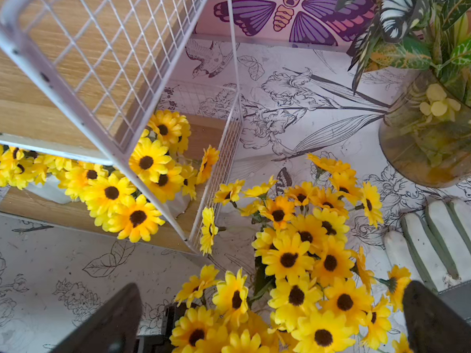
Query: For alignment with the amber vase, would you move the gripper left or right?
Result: right
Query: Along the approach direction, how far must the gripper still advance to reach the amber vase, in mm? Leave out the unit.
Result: 230
